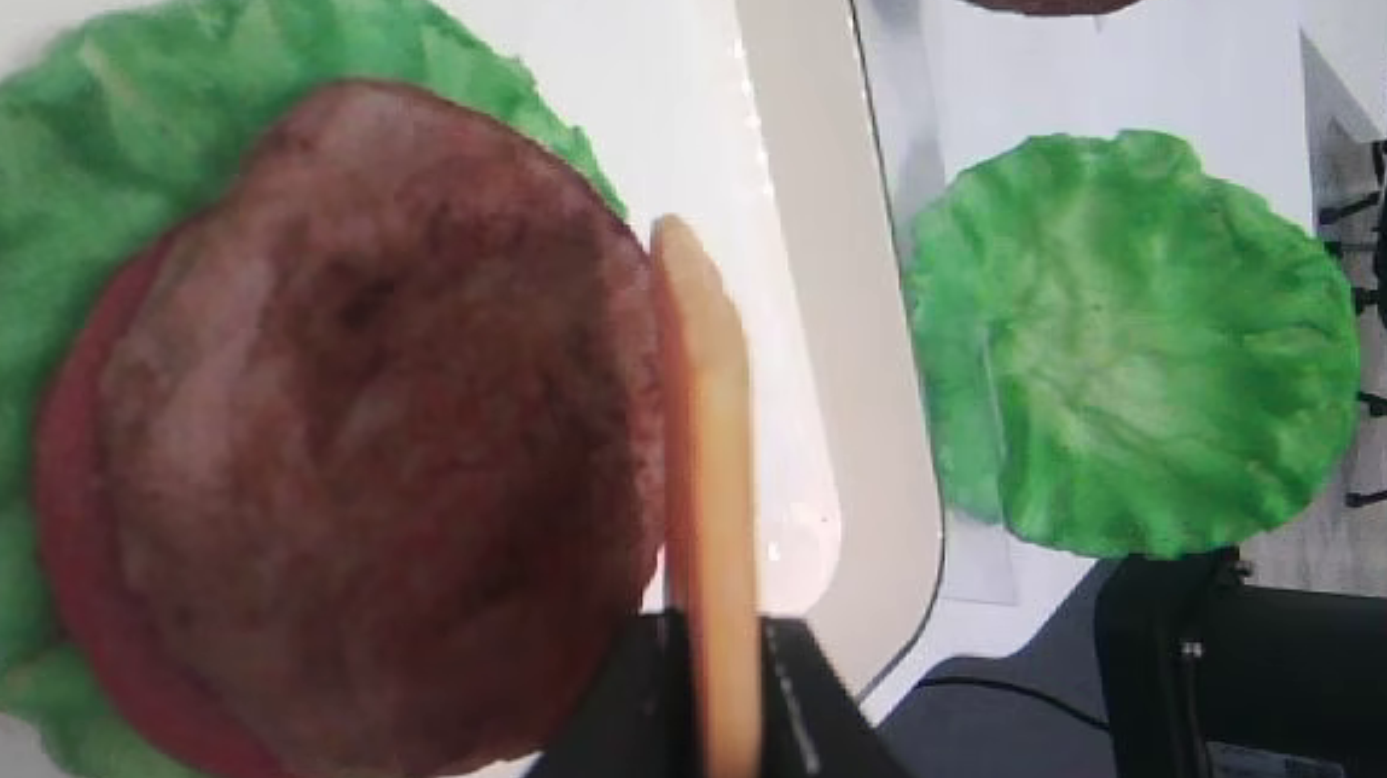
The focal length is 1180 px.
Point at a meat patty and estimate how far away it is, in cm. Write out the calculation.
Position in the image: (378, 409)
Endpoints: (380, 83), (380, 776)
Apparent size = 776 - 83 = 693 px
Actual size ≈ 8.5 cm
Distance = focal length * actual size / apparent size = 1180 * 8.5 / 693 = 14.5 cm
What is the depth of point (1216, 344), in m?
0.292
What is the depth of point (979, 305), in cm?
31.4
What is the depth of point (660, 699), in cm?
9.7
